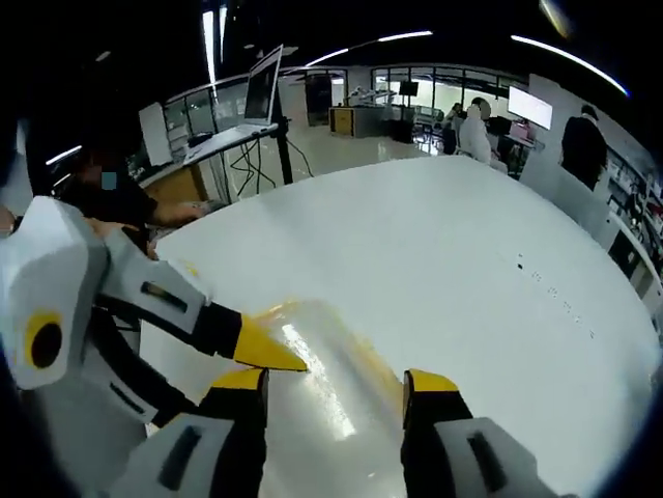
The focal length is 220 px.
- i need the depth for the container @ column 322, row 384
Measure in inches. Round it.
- around 7 inches
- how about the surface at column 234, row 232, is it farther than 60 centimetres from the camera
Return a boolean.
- false
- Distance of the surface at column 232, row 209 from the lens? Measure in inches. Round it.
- around 18 inches
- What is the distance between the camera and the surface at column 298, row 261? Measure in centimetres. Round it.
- around 31 centimetres
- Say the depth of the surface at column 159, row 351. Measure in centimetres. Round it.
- around 20 centimetres
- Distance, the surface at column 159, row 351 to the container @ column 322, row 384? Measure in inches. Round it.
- around 9 inches
